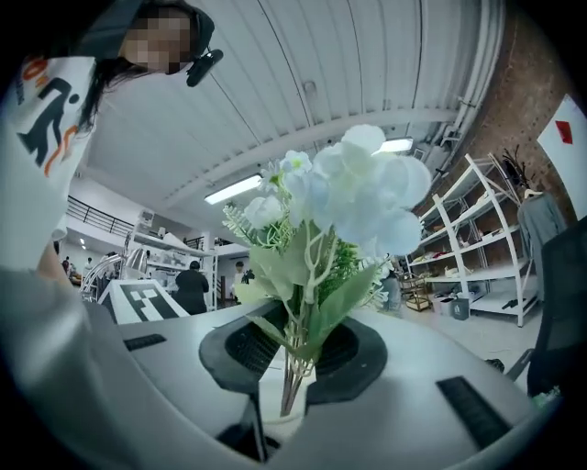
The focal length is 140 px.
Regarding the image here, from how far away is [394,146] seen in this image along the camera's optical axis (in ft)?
4.660

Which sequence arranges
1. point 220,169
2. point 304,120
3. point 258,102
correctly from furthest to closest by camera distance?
point 220,169 > point 304,120 > point 258,102

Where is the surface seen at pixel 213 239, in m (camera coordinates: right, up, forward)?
(-2.384, -0.292, 3.701)

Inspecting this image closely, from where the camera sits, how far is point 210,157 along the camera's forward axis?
5.813ft

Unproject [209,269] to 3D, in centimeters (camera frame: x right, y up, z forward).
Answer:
(-225.6, -106.6, 325.4)

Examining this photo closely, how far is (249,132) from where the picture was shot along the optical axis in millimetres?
1541

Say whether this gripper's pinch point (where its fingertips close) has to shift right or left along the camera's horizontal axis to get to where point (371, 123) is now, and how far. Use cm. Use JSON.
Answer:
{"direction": "right", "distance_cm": 95.4}

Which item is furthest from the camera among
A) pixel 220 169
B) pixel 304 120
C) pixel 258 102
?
pixel 220 169

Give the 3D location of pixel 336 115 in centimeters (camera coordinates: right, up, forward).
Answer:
(51.6, 143.0, 141.5)

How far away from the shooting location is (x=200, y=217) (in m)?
3.318

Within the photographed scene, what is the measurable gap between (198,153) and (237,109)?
2.986ft

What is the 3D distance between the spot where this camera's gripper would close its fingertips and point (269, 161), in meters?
2.185

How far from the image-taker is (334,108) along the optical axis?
133.4 centimetres

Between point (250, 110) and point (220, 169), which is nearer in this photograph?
point (250, 110)

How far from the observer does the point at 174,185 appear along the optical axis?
6.940 ft

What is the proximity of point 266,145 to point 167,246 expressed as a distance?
255.4cm

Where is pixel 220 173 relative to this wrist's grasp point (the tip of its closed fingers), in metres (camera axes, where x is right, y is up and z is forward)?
(-1.168, 0.940, 1.847)

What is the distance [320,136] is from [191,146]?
178.0 centimetres

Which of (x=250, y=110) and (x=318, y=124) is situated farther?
(x=318, y=124)

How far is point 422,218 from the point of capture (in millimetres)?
2148

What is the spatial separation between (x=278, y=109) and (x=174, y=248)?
2925mm

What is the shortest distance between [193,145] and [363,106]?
230.1cm

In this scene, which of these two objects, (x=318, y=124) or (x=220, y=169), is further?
(x=220, y=169)

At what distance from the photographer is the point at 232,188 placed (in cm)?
201.3

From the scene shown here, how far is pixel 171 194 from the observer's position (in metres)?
2.289

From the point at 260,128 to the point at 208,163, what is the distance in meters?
1.027
